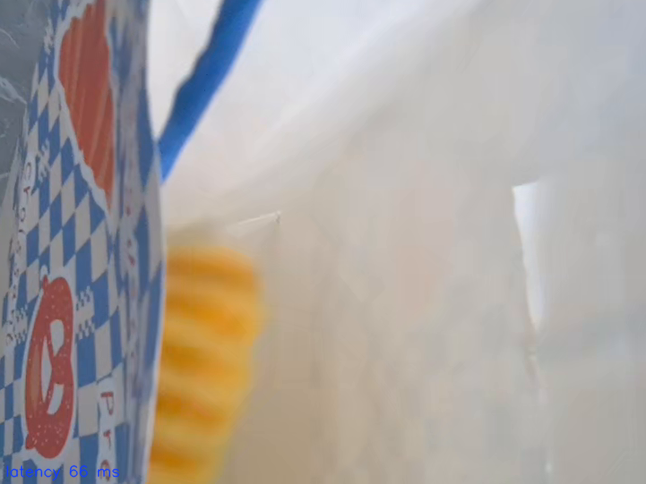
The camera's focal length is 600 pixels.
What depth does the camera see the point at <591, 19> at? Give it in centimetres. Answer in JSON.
{"value_cm": 14.0}
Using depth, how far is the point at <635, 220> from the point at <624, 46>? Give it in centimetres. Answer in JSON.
{"value_cm": 3.1}
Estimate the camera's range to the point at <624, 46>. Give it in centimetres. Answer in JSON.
{"value_cm": 14.1}
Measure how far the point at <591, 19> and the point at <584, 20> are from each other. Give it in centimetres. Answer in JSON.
{"value_cm": 0.1}
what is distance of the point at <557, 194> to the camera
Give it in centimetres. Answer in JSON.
{"value_cm": 15.3}
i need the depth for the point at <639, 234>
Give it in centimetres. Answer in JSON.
{"value_cm": 14.8}
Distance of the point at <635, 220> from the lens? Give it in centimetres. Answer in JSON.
{"value_cm": 14.8}
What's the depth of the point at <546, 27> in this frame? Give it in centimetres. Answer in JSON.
{"value_cm": 14.2}
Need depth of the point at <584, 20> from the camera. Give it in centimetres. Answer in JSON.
{"value_cm": 14.0}
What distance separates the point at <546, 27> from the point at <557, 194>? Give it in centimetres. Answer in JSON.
{"value_cm": 3.2}
